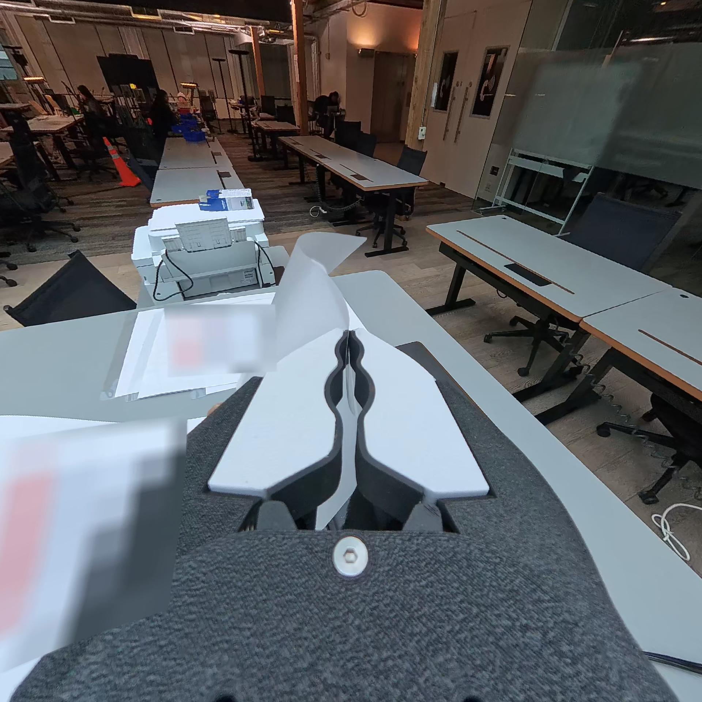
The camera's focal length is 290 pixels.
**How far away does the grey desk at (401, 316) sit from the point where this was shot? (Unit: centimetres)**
58.7 cm

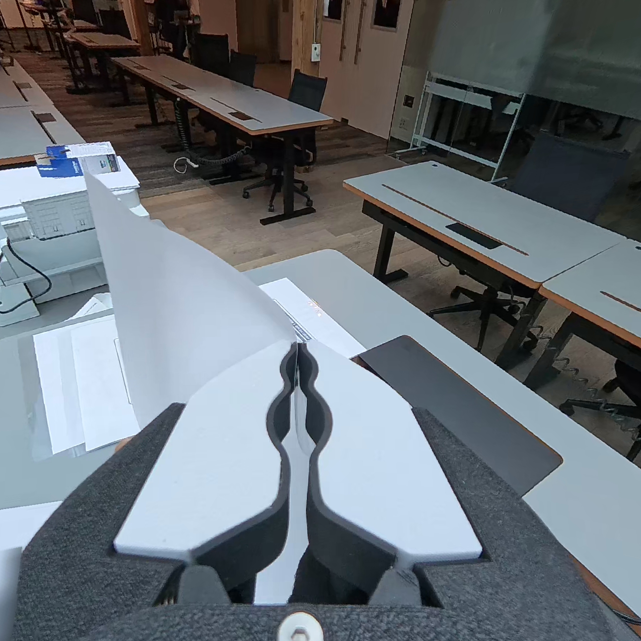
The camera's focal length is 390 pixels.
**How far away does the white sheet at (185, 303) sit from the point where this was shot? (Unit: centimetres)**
15.8 cm

